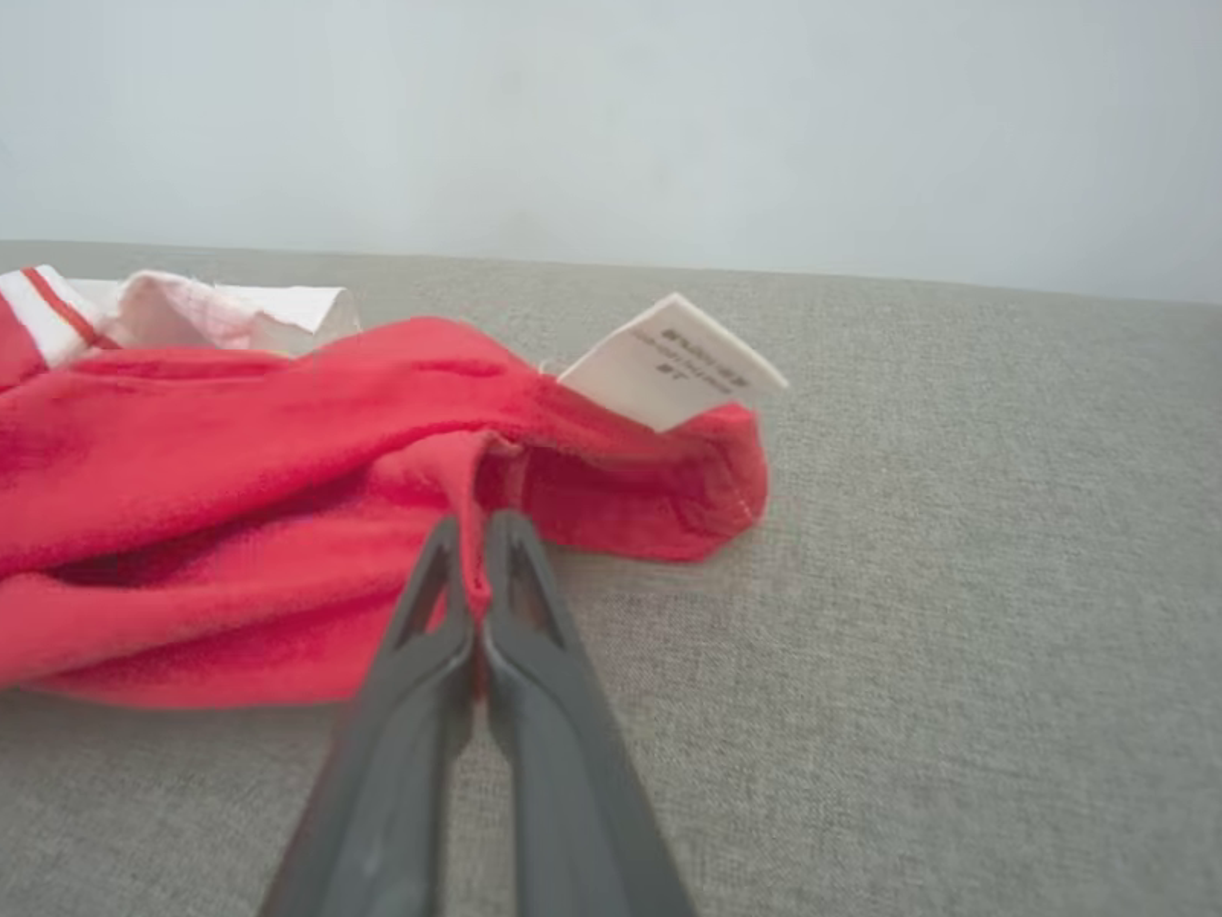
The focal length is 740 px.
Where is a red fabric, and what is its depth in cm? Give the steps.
Position in the image: (138, 518)
Endpoints: (142, 350), (152, 705)
Size in the image = √((152 − 142)² + (705 − 350)²) = 355 px
Real size ≈ 8.2 cm
Depth = focal length × real size ÷ size in the image = 740 × 8.2 ÷ 355 = 17.1 cm
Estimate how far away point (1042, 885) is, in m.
0.132
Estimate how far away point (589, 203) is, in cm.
51.0
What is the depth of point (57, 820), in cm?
16.1
